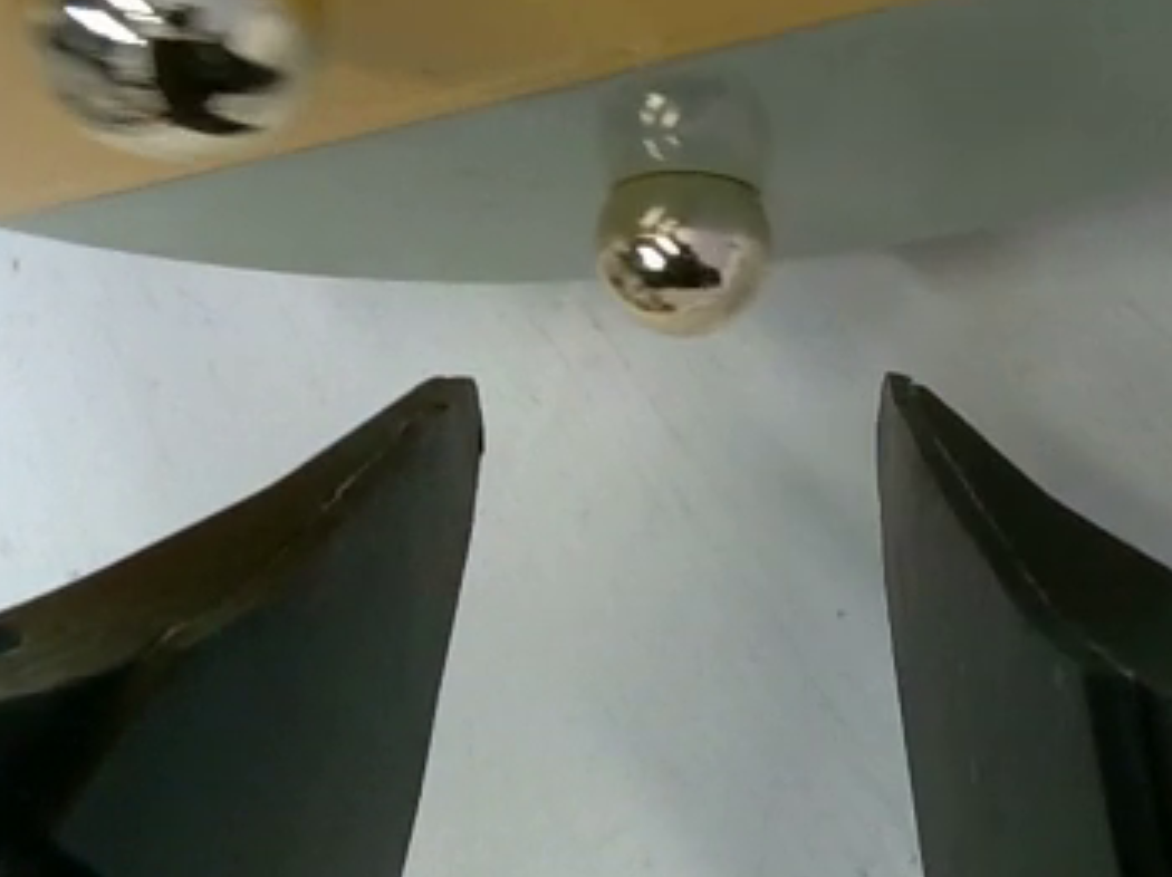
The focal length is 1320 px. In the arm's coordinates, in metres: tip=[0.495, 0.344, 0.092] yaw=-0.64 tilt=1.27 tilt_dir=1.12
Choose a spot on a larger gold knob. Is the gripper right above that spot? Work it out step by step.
Larger gold knob: at (169, 21)
Going straight down, the gripper lands at: (910, 494)
Gap right in the image ≈ -0.006 m
Gap up in the image ≈ 0.020 m
Image right, in the arm's axes = (cos(yaw), sin(yaw)) = (cos(-0.64), sin(-0.64)) = (0.802, -0.597)
Image up, in the arm's axes = (-sin(yaw), cos(yaw)) = (0.597, 0.802)
Move = gap right × image right + gap up × image up = -0.006 × (0.802, -0.597) + 0.020 × (0.597, 0.802) = (0.007, 0.020) m
Goal = tip + move = (0.495, 0.344) + (0.007, 0.020) = (0.502, 0.364) m
Length of the move = √(0.007² + 0.020²) = 0.021 m
Lined up (within 0.02 m)? 0.021 ≥ 0.02, so no
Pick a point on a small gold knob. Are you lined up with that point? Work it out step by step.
Small gold knob: at (681, 259)
Going straight down, the gripper lands at: (910, 494)
Gap right in the image ≈ 0.004 m
Gap up in the image ≈ 0.017 m
Image right, in the arm's axes = (cos(yaw), sin(yaw)) = (cos(-0.64), sin(-0.64)) = (0.802, -0.597)
Image up, in the arm's axes = (-sin(yaw), cos(yaw)) = (0.597, 0.802)
Move = gap right × image right + gap up × image up = 0.004 × (0.802, -0.597) + 0.017 × (0.597, 0.802) = (0.013, 0.011) m
Goal = tip + move = (0.495, 0.344) + (0.013, 0.011) = (0.508, 0.355) m
Length of the move = √(0.013² + 0.011²) = 0.017 m
Lined up (within 0.02 m)? 0.017 < 0.02, so yes
